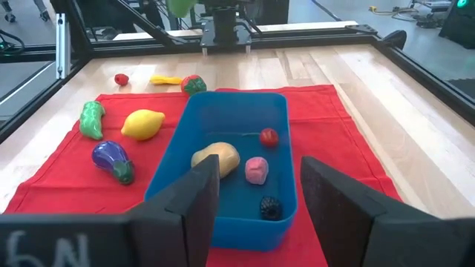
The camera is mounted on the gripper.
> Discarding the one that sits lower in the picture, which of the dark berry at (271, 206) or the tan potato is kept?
The tan potato.
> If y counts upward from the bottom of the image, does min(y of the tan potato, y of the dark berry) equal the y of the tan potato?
No.
